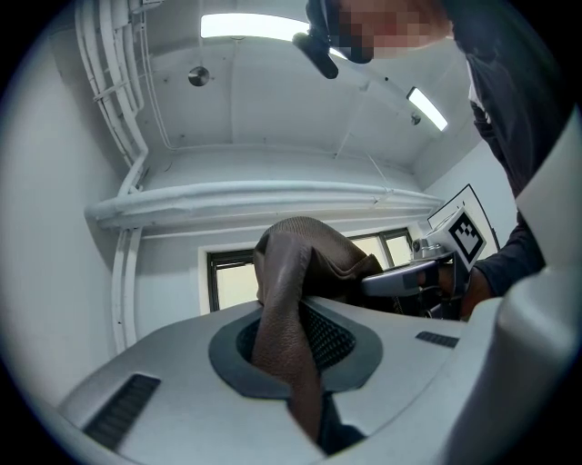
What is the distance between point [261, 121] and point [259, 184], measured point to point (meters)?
1.174 m

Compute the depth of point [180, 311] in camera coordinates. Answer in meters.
0.909 m

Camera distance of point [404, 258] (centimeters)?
201.5 cm

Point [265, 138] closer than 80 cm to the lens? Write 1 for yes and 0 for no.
0

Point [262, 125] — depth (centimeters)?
146.6 cm

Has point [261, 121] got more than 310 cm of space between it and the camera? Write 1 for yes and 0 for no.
0

